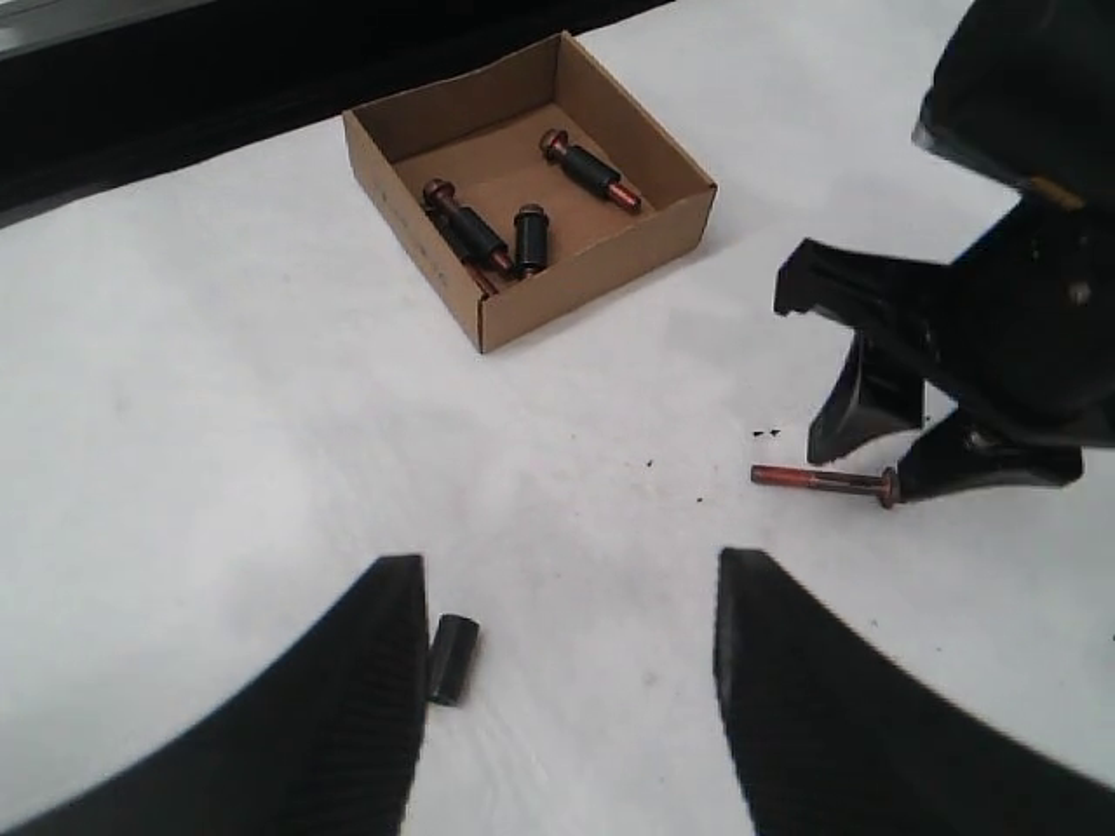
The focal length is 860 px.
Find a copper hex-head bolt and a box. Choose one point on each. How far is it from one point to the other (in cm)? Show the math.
Copper hex-head bolt: pixel (586, 169), depth ~ 50.6 cm
Box: pixel (471, 129), depth ~ 52.9 cm
Offset across the image ~ 7.6 cm
Depth offset = 52.9 - 50.6 = 2.3 cm
Distance = sqrt(offset across the image**2 + depth offset**2) = sqrt(7.6**2 + 2.3**2) = 7.9 cm
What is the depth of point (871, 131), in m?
0.562
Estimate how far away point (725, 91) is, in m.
0.573
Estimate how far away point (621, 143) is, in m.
0.512
